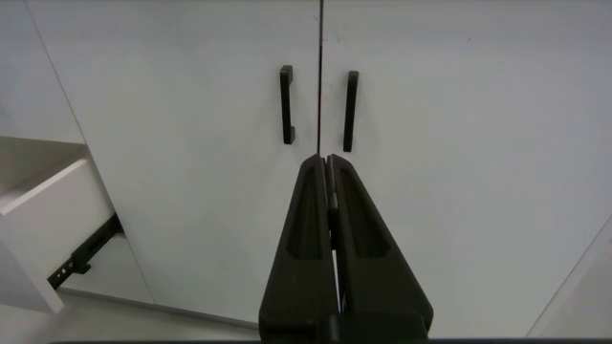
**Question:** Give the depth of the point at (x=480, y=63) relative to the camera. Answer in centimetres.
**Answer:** 35.2 cm

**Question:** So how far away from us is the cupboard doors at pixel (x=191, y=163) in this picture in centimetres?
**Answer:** 50.3 cm

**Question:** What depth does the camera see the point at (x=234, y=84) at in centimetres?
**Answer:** 41.7 cm

